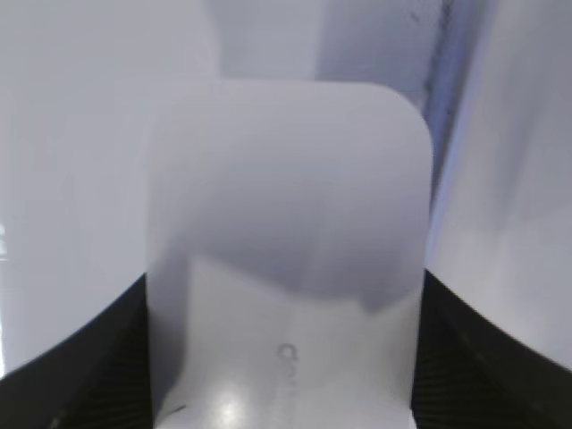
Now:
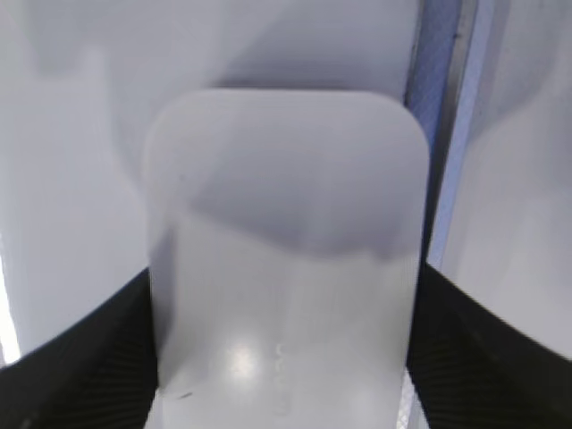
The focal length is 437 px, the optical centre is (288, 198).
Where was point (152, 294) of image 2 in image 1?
on the gripper
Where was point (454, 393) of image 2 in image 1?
on the gripper
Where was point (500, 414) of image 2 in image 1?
on the gripper
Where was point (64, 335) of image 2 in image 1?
on the gripper
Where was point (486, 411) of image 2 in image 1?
on the gripper
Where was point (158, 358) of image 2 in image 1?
on the gripper
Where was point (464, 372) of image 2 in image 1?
on the gripper
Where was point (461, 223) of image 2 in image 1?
[443, 234]
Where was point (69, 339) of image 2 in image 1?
on the gripper
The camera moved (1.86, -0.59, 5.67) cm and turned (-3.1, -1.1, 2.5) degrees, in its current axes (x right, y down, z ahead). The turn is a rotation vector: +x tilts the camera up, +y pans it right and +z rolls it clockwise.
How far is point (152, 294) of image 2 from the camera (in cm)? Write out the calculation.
Match in image 1: it moves with the camera, so can't triangulate
Estimated depth: about 10.1 cm
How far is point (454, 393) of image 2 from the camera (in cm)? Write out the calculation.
Match in image 1: it moves with the camera, so can't triangulate
Estimated depth: about 8.9 cm
